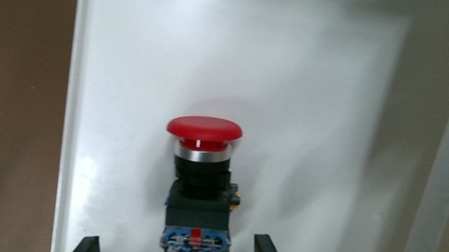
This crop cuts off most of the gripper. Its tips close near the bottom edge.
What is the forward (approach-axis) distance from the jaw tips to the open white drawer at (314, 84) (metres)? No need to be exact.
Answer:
0.04
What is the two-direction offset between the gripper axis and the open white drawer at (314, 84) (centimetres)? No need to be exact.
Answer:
right 9, up 9
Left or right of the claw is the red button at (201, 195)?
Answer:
right
